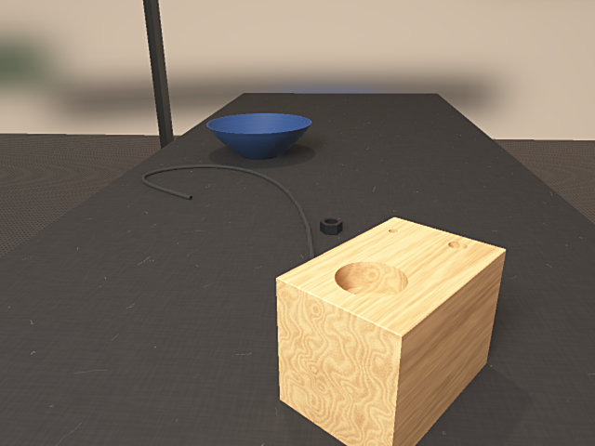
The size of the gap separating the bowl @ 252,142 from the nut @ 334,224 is 224 millimetres.
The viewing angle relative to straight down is 67 deg.
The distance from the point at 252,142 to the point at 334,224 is 257 millimetres.
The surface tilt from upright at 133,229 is 90 deg.
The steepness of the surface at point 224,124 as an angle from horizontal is 51 deg.
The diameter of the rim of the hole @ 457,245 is 10 millimetres.
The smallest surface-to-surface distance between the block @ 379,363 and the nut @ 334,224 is 143 millimetres.
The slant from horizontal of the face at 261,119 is 53 deg.
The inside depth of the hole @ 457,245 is 4 millimetres.
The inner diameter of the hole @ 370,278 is 35 millimetres.
